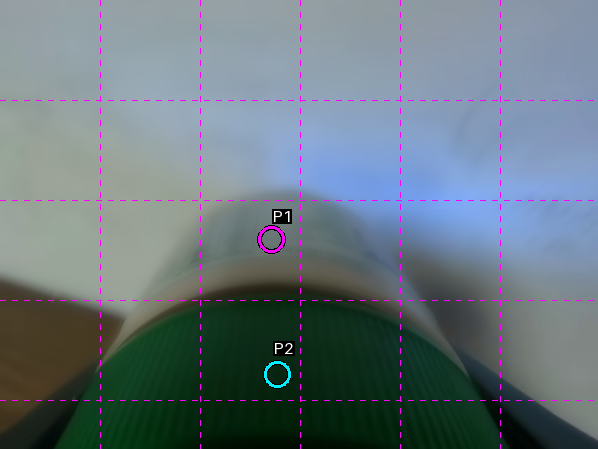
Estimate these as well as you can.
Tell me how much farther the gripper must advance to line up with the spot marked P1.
0.6 centimetres.
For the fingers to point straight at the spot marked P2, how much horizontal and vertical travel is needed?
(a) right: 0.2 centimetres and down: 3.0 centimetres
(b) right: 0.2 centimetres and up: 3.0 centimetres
(b) right: 0.2 centimetres and up: 3.0 centimetres
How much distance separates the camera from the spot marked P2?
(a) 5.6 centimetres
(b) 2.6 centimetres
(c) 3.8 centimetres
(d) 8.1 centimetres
(a) 5.6 centimetres
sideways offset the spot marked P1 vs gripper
Right: 0.1 centimetres.
